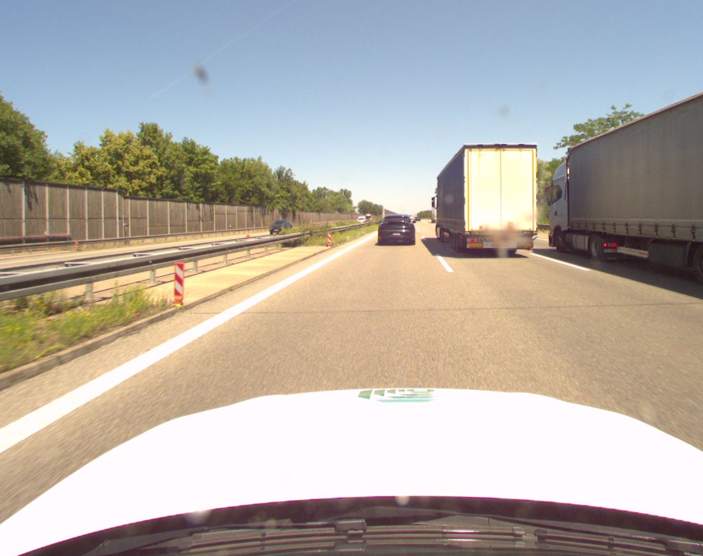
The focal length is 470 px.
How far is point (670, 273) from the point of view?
36.7 ft

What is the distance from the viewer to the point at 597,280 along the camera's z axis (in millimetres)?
10030

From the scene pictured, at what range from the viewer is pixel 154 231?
49.0 m

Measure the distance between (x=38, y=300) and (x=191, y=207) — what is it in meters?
52.3

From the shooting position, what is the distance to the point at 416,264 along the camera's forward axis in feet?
46.5

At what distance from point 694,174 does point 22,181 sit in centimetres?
3699

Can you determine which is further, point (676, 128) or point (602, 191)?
point (602, 191)

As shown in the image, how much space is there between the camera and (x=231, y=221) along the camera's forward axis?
68.9 meters

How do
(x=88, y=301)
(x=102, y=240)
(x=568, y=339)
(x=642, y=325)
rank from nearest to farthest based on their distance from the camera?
(x=568, y=339)
(x=642, y=325)
(x=88, y=301)
(x=102, y=240)

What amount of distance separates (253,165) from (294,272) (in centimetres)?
6805

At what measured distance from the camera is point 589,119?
38.4m

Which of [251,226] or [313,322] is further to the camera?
[251,226]

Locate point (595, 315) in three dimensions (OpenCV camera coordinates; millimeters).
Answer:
(3633, 534, 6805)

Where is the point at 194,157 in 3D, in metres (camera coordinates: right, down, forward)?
(-19.58, -15.16, 59.44)

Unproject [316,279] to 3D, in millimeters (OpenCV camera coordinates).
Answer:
(-792, -1, 11434)

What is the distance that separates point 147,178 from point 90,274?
45.5 metres

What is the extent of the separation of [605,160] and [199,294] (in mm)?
12127

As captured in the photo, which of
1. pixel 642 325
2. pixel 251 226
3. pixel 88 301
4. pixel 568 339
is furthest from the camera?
pixel 251 226

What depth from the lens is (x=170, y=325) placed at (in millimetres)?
7096

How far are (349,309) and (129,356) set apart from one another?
3.29m

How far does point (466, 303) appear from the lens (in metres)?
7.94

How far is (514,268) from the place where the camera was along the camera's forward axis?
1265cm
